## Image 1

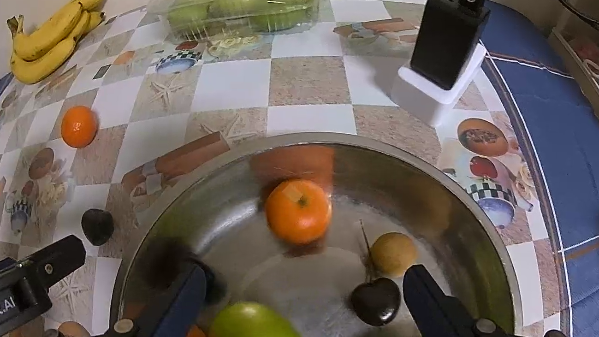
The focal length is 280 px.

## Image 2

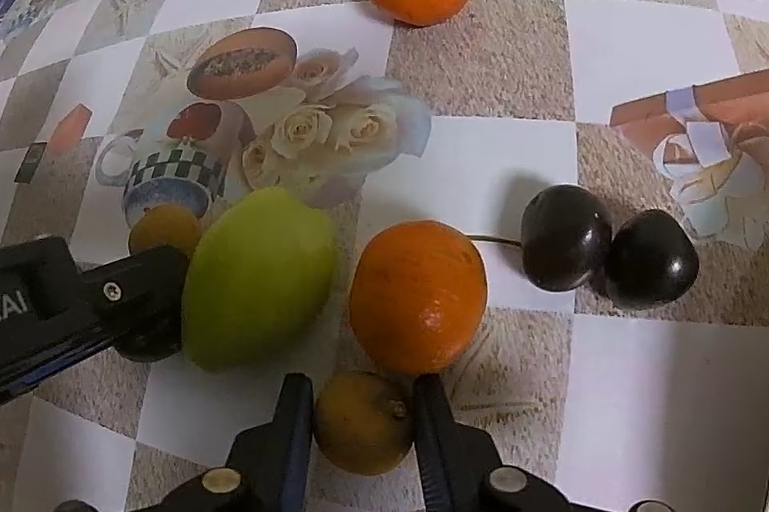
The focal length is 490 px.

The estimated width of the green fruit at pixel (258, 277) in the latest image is 3.7 cm.
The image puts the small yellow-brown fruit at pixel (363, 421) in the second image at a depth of 11.3 cm.
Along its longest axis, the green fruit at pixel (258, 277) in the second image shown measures 5.2 cm.
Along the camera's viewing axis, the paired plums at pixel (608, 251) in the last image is 11.0 cm out.
